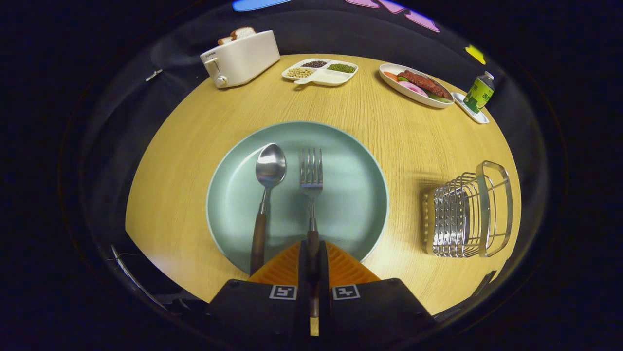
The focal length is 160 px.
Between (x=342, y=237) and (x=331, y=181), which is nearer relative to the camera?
(x=342, y=237)

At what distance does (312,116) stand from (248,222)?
201mm

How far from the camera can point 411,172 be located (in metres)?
0.19

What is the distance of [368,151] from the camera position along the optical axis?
0.17m

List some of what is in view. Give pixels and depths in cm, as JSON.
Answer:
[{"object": "steel fork", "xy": [311, 195], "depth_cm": 17.6}, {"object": "round pale-green plate", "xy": [355, 204], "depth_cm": 16.9}, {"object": "wooden table", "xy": [194, 161], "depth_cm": 22.1}]

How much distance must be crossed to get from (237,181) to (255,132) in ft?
0.25

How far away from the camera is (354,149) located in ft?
0.61

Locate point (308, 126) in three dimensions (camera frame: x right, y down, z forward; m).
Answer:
(-0.009, -0.083, 0.197)

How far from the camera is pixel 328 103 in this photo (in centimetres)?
24.9

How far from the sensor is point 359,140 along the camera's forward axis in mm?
213

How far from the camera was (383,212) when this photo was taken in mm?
147

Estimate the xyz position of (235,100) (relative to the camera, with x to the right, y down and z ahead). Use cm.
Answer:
(-18.1, -21.0, 28.2)

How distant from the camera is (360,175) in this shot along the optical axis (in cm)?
18.1

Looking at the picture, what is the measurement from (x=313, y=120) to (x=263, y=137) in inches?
3.39

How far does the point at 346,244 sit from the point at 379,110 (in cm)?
24.5

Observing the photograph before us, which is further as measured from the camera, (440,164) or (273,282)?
(440,164)

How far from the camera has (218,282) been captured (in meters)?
0.14

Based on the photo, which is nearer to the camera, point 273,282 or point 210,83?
point 273,282
